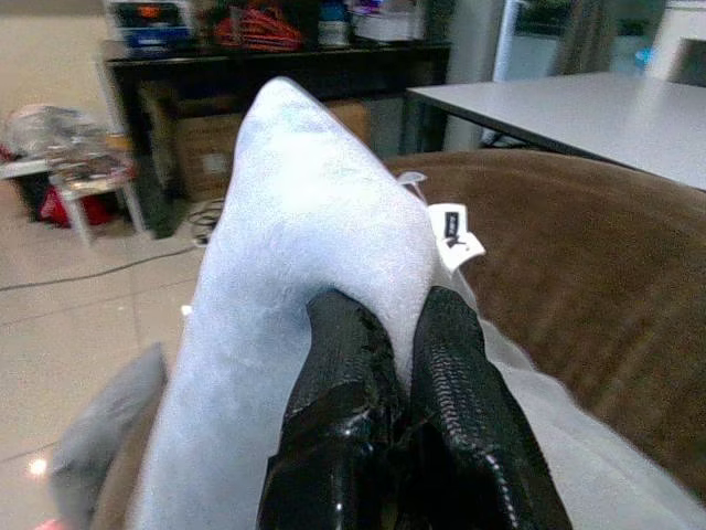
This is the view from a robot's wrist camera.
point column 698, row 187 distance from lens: 20.1in
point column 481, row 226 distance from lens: 23.7in
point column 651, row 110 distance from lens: 33.2in
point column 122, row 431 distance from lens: 25.7in
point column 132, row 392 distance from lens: 27.6in
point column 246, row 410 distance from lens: 4.3in
